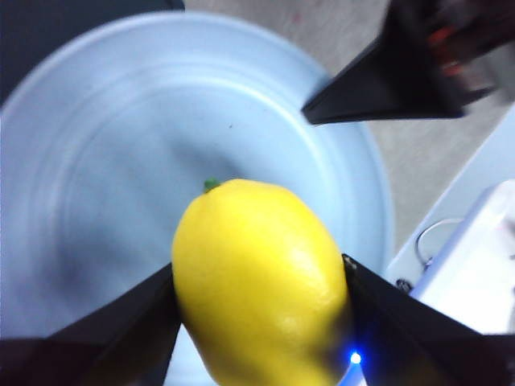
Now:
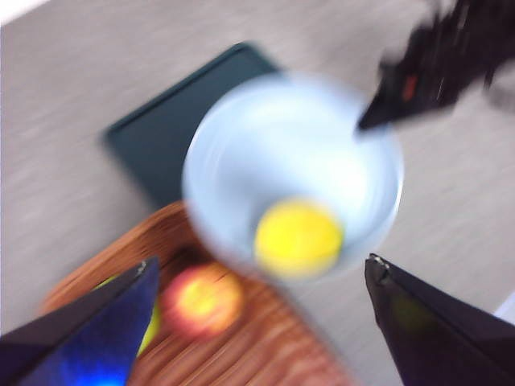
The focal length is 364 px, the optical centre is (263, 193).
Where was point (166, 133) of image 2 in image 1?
out of view
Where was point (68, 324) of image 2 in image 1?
on the gripper
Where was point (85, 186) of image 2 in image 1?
out of view
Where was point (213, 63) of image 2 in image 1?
out of view
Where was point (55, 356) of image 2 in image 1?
on the gripper
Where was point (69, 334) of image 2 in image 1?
on the gripper
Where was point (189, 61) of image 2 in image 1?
out of view
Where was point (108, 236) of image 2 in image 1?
out of view
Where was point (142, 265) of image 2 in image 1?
on the gripper
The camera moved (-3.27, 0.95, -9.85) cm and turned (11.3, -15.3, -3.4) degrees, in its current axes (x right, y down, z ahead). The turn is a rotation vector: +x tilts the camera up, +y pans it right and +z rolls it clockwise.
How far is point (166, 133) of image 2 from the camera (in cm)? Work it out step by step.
Same point in image 1: out of view, so can't triangulate
Depth by eye ≈ 51.3 cm
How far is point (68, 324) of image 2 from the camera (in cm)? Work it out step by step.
Same point in image 1: it moves with the camera, so can't triangulate
Depth by eye ≈ 8.4 cm
